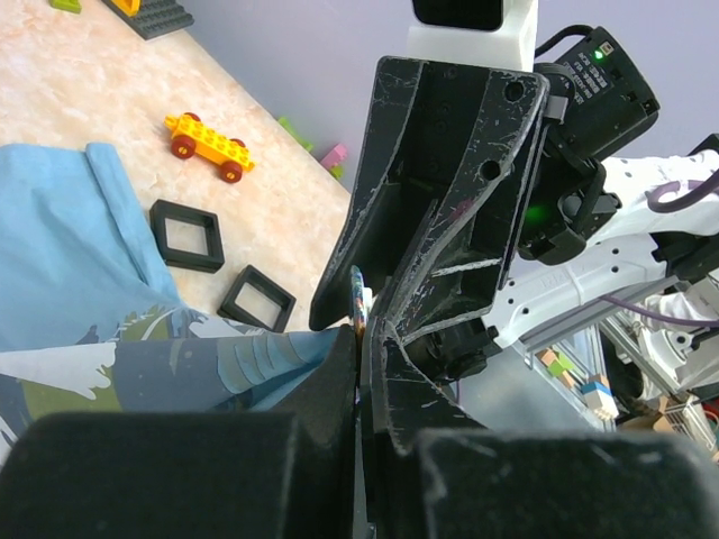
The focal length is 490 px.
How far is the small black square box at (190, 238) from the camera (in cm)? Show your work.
Actual size ≈ 7.4 cm
Edge pixels: (152, 229), (222, 246)
Apparent size = √((222 - 152)² + (246 - 229)²) = 72 px
Depth = focal length · actual size / apparent size = 490 · 7.4 / 72 = 50.4 cm
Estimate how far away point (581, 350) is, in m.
1.11
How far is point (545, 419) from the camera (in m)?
0.85
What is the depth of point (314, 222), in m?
0.70
